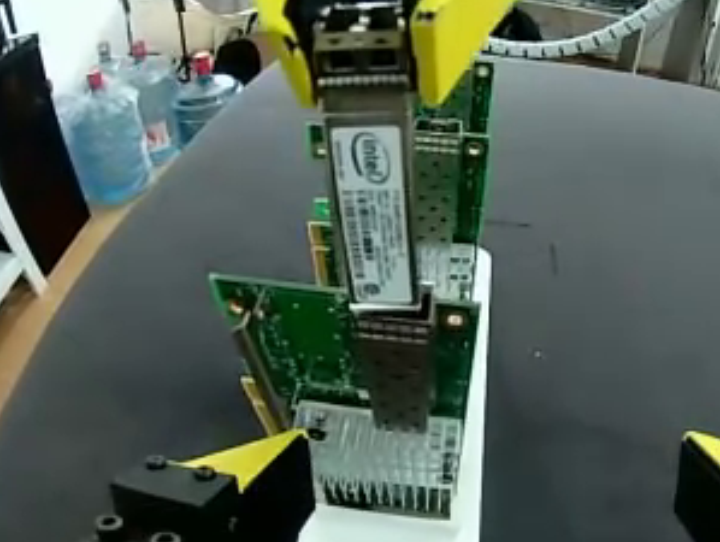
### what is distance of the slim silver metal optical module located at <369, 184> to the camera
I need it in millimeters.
88 millimeters

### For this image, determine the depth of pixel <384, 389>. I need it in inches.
4.8 inches

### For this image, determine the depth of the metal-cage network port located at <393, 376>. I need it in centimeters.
11.6 centimeters

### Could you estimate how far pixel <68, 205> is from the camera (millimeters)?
1589 millimeters

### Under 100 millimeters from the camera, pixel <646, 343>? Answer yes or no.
No

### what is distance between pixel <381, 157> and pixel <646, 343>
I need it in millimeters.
261 millimeters

